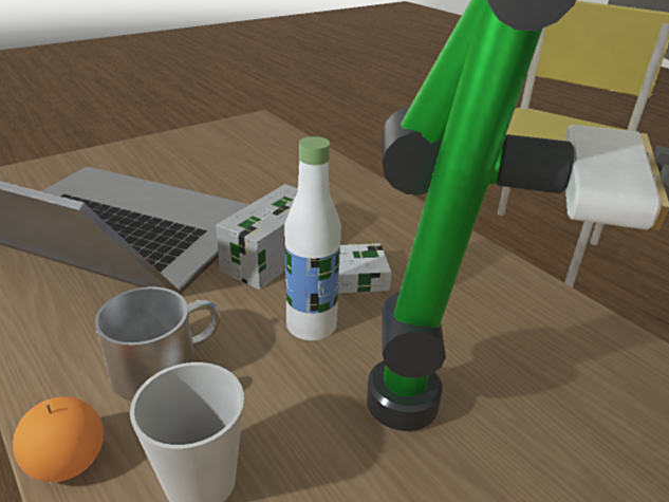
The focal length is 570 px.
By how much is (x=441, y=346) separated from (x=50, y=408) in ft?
1.100

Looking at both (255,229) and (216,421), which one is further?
(255,229)

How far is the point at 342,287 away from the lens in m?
0.733

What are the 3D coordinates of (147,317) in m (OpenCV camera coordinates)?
(-0.204, 0.073, 0.626)

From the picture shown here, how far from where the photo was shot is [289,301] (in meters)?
0.650

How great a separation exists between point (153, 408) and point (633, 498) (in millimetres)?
424

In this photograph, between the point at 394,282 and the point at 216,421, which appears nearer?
the point at 216,421

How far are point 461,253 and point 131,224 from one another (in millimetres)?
547

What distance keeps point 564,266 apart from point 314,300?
1729 millimetres

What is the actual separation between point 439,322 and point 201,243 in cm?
41.1

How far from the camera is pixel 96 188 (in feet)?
3.040

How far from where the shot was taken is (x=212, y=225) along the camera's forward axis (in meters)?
0.843

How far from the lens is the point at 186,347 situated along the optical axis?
58.1 centimetres

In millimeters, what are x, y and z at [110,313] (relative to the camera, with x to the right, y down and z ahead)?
(-231, 64, 590)

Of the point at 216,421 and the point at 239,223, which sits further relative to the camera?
the point at 239,223

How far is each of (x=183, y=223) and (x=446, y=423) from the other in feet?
1.581

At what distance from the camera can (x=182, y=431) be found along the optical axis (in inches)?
20.04

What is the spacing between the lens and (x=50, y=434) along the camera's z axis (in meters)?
0.469

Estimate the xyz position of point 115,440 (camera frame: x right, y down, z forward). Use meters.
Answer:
(-0.206, 0.178, 0.540)

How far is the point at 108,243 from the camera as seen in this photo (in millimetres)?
598

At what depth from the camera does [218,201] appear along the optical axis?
0.905m
